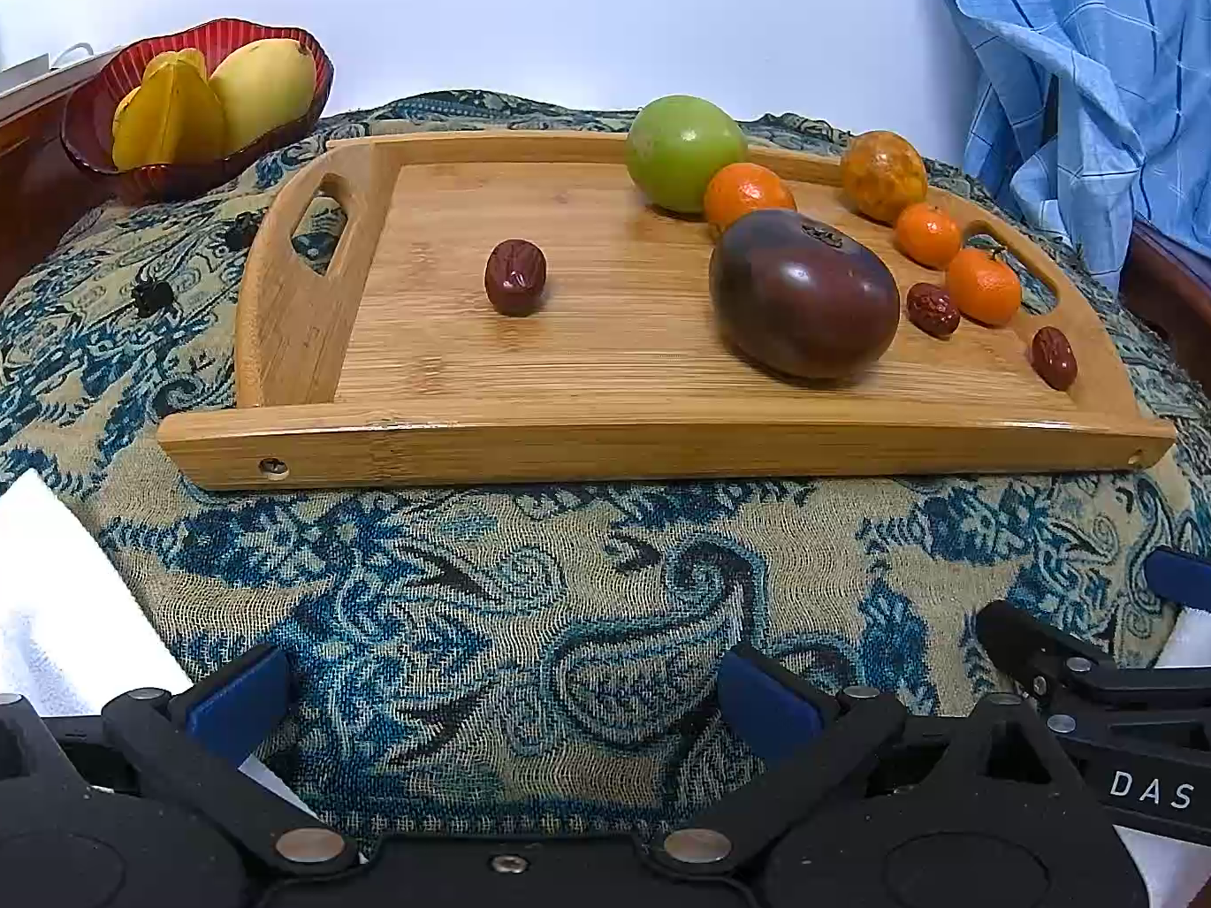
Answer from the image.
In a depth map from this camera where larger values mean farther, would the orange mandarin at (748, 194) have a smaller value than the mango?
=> Yes
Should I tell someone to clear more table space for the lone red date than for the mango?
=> No
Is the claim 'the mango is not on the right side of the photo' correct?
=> Yes
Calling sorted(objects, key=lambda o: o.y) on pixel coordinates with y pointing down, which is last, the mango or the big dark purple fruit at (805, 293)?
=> The big dark purple fruit
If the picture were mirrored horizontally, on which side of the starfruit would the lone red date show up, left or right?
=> Left
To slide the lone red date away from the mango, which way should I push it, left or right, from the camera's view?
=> Right
